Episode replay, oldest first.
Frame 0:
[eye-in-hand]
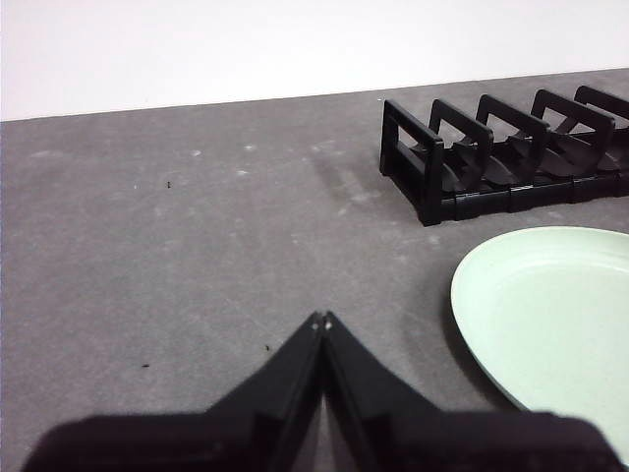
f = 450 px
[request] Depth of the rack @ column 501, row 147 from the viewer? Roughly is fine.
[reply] 484 mm from the camera.
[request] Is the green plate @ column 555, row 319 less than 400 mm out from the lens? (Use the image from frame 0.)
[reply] Yes.
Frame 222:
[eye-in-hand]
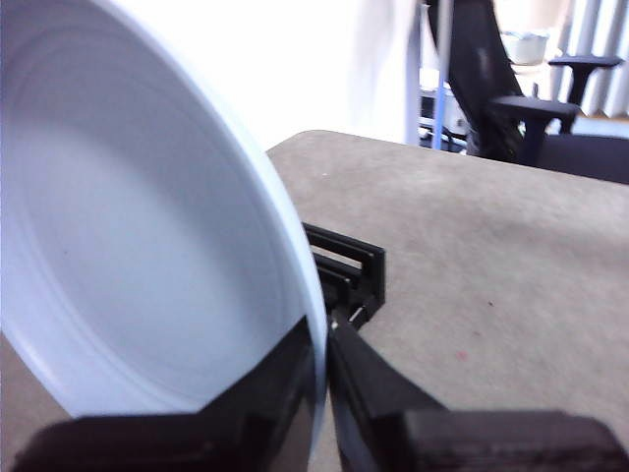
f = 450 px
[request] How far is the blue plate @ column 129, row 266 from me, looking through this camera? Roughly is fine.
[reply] The camera is 171 mm from the blue plate @ column 129, row 266.
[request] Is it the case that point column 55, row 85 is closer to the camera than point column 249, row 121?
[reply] Yes.
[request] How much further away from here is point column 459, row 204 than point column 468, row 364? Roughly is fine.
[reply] 258 mm more distance.
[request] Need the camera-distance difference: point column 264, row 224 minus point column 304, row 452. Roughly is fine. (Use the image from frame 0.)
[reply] Looks like 297 mm.
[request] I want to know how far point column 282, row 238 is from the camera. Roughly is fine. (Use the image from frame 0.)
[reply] Point column 282, row 238 sits about 377 mm away.
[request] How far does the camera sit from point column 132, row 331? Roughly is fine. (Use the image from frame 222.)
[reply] I'd say 187 mm.
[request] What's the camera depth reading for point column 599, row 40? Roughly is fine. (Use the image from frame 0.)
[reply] It's 785 mm away.
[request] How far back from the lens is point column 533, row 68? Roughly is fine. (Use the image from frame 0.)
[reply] Roughly 789 mm from the viewpoint.
